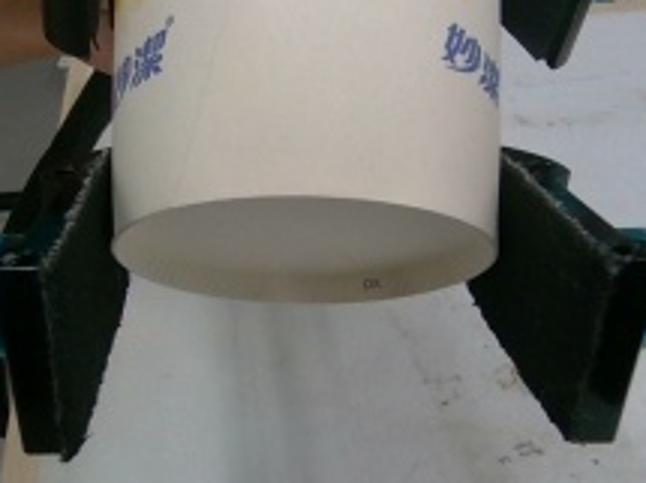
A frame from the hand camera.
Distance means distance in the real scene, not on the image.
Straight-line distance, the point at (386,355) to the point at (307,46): 20 cm.
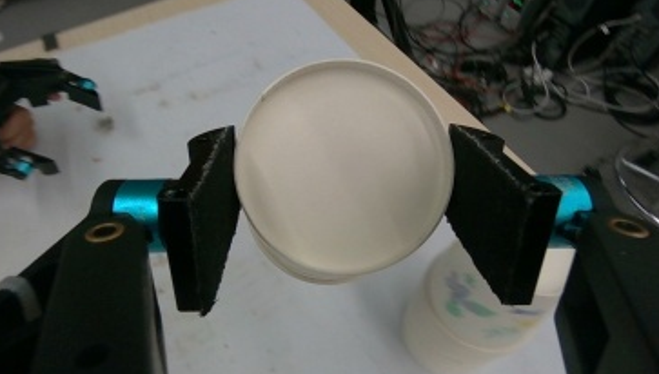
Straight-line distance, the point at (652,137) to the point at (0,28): 235 cm.
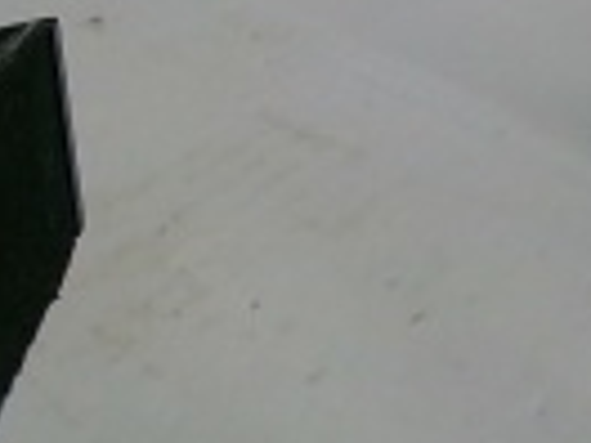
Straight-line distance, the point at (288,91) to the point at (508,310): 13 cm.
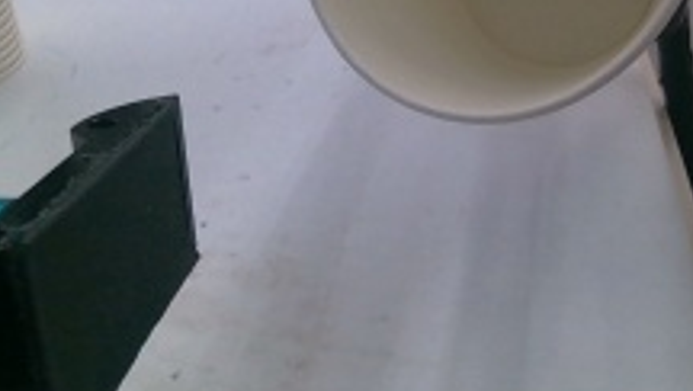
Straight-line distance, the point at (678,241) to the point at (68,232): 27 cm.
